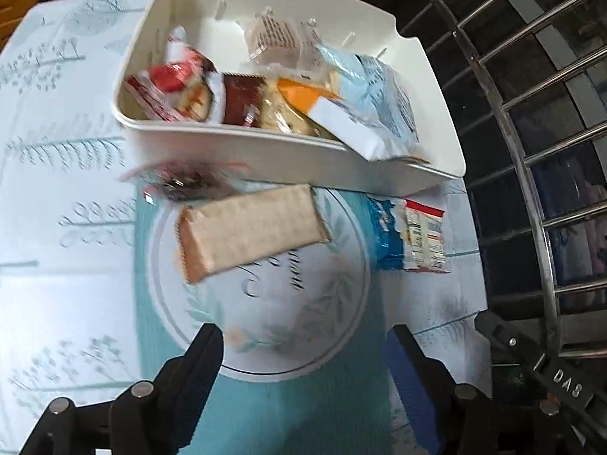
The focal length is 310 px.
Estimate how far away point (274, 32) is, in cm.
26.6
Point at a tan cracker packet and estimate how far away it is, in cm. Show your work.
Position in the image: (248, 228)
Edges: (237, 196), (258, 260)
Apparent span = sqrt((258 - 237)^2 + (260 - 196)^2) = 67 px
Physical span ≈ 5.6 cm
Depth = focal length * physical span / apparent span = 310 * 5.6 / 67 = 25.9 cm
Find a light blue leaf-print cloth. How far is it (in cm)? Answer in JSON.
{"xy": [54, 263], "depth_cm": 18.5}
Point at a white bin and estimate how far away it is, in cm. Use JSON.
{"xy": [283, 154], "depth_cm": 21.4}
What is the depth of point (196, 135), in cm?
17.4
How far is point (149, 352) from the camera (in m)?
0.204
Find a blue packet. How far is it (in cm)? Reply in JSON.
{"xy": [382, 233], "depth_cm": 31.0}
